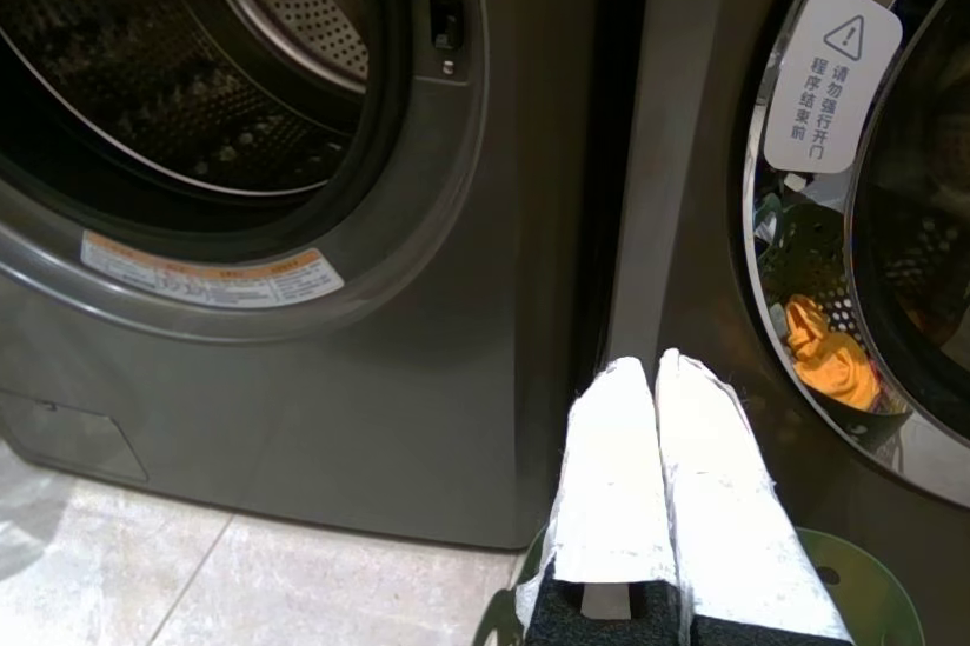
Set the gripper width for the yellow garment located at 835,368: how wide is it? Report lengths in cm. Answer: 4.4cm.
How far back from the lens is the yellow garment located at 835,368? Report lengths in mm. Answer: 521mm.
